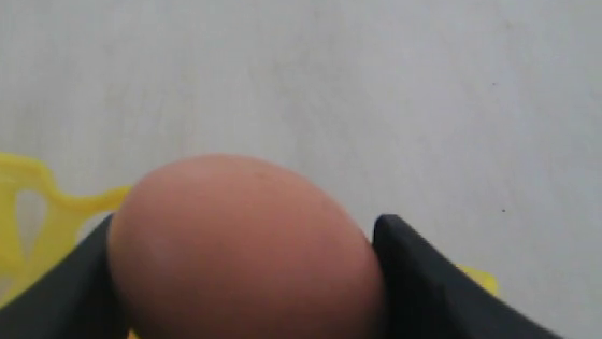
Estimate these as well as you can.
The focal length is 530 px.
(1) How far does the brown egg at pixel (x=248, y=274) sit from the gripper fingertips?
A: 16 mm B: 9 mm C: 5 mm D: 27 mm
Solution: D
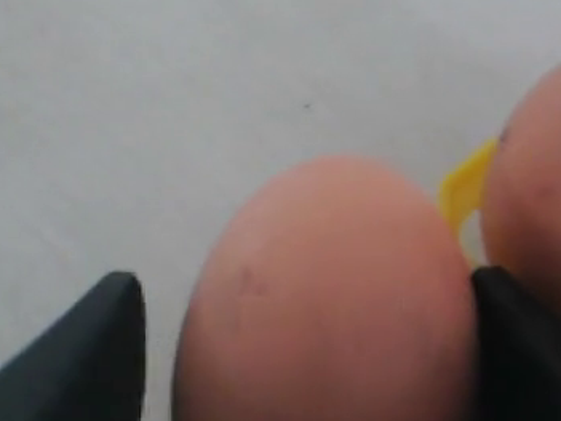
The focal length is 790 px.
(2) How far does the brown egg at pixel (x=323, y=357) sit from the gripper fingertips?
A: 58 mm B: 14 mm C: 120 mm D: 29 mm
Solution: D
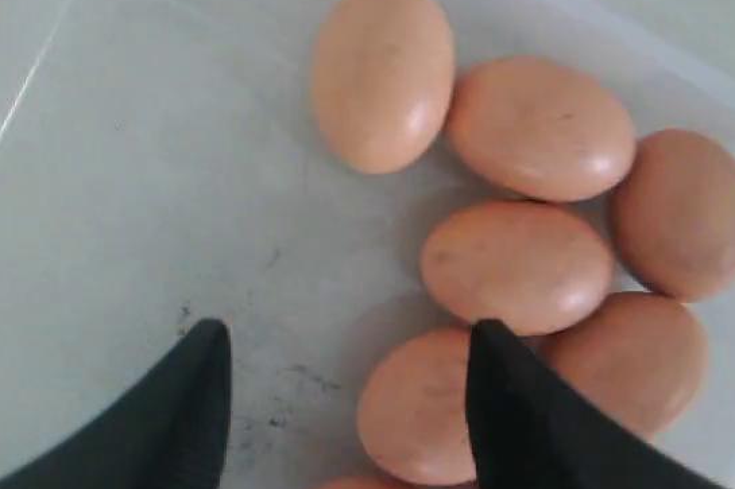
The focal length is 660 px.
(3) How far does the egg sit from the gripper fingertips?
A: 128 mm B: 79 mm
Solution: B
